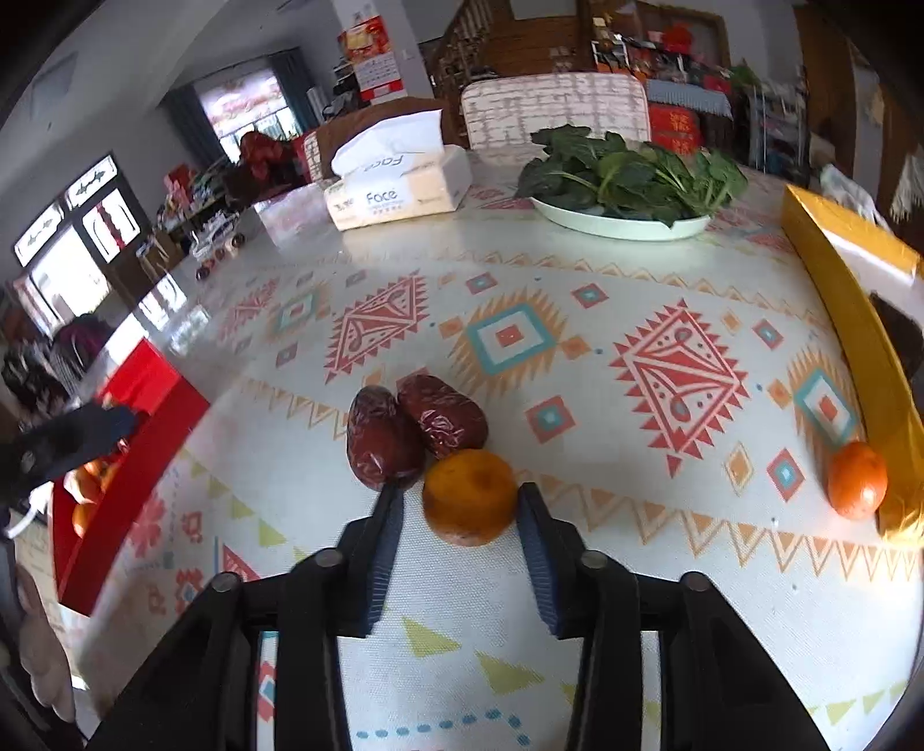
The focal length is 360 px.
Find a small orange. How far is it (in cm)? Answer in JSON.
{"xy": [469, 491], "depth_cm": 10.5}
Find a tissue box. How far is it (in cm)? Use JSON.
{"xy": [402, 186], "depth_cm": 29.2}
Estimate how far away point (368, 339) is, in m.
0.215
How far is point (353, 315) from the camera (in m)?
0.237
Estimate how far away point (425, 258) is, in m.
0.263
